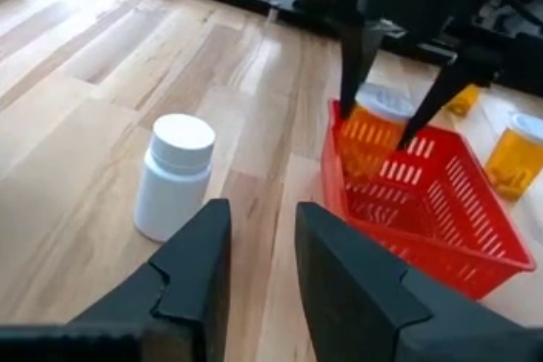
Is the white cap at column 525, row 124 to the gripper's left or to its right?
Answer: The lateral correction needed for the white cap at column 525, row 124 is to the right.
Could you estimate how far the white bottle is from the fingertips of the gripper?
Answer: The gap from the gripper tips to the white bottle is around 6.3in.
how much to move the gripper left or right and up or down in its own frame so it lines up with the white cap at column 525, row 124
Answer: The in-plane displacement from the gripper axis to the white cap at column 525, row 124 amounts to 9.8in to the right and 3.0in down.
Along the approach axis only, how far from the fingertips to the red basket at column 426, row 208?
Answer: The along-axis distance from the fingertips to the red basket works out to 9.9in.
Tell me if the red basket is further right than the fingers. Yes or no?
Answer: yes
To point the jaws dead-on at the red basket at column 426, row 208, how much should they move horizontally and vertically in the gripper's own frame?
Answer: Aligning the claw with the red basket at column 426, row 208 in the gripper frame takes 5.8in to the right and 5.0in down.
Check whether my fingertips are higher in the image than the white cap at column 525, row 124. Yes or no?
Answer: No.
